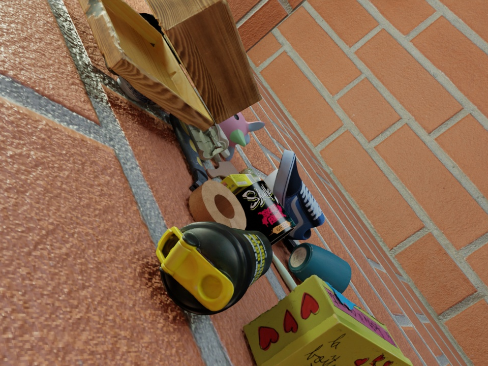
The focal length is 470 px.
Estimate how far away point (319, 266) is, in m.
0.870
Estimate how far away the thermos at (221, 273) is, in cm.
54.7
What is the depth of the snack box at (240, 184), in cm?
90.1
